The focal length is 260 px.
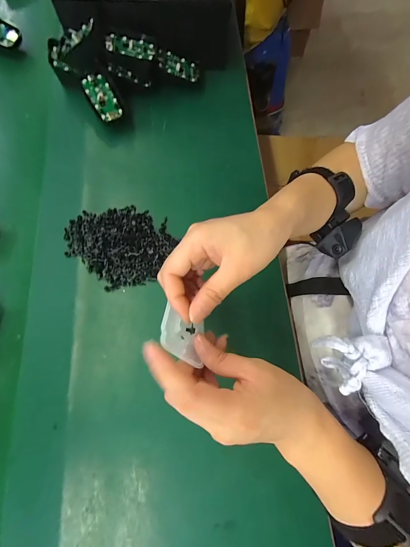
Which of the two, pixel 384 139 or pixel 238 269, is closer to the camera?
pixel 238 269

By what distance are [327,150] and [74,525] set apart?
0.946 meters

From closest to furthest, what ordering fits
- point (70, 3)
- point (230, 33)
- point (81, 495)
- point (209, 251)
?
point (209, 251) → point (81, 495) → point (70, 3) → point (230, 33)

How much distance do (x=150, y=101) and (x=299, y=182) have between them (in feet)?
0.899

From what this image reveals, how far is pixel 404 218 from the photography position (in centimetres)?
19.2

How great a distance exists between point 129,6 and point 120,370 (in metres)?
0.444

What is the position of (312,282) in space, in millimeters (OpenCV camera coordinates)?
(137, 12, 320)

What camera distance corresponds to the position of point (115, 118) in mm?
367

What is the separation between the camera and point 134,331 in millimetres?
292

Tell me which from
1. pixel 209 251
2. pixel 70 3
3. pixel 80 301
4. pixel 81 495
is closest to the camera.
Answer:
pixel 209 251

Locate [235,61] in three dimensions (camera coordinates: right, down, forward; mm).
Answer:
(48, -326, 408)

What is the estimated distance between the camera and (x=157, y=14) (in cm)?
34.7

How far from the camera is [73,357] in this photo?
0.916 ft

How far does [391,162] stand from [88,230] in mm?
336

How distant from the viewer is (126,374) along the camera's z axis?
10.84 inches

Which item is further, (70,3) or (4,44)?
(4,44)

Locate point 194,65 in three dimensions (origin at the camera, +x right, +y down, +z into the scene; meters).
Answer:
(-0.015, -0.311, 0.401)

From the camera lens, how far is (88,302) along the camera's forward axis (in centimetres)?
30.3

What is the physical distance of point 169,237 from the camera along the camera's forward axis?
326 millimetres

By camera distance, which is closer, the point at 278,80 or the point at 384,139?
the point at 384,139

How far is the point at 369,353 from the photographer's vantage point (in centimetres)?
19.3

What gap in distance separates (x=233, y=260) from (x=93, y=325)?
0.186 metres

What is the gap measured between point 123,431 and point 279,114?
126.4 cm
